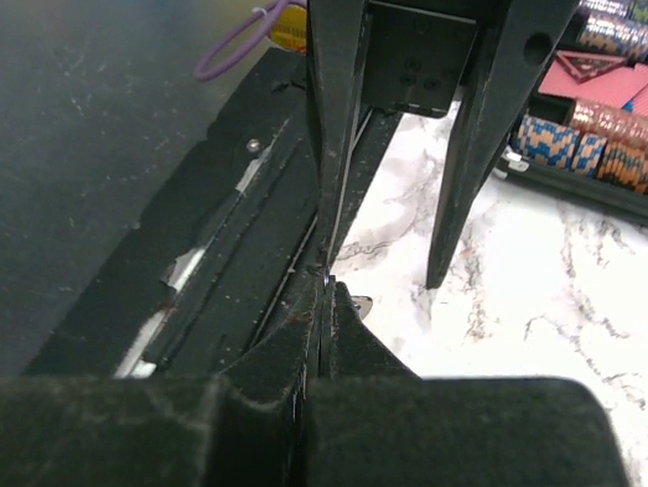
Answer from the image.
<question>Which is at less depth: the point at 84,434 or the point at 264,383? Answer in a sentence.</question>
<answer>Between the point at 84,434 and the point at 264,383, the one closer to the camera is the point at 84,434.</answer>
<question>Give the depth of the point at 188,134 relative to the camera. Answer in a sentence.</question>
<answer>The depth of the point at 188,134 is 43.3 cm.</answer>
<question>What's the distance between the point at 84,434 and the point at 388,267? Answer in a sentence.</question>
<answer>In the real scene, the point at 84,434 and the point at 388,267 are separated by 33.8 cm, point to point.</answer>
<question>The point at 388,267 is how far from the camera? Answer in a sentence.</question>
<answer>Seen from the camera, the point at 388,267 lies at a depth of 36.5 cm.</answer>
